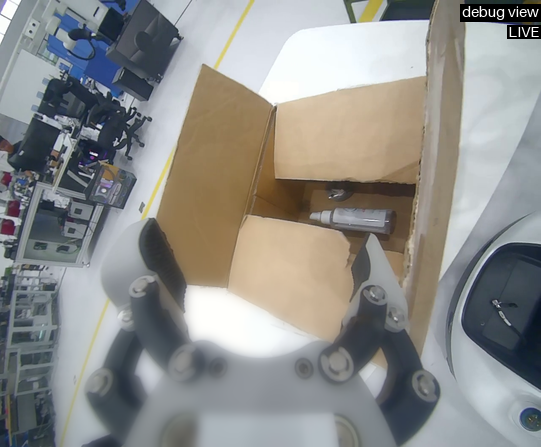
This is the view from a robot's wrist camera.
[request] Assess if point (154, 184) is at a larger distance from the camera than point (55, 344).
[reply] no
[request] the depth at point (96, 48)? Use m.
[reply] around 2.97 m
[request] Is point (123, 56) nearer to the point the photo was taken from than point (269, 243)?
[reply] no
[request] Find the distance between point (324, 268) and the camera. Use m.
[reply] around 0.23 m
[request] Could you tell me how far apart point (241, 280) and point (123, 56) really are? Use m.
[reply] around 3.81 m
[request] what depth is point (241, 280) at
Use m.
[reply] around 0.30 m
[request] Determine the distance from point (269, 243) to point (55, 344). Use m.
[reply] around 5.26 m
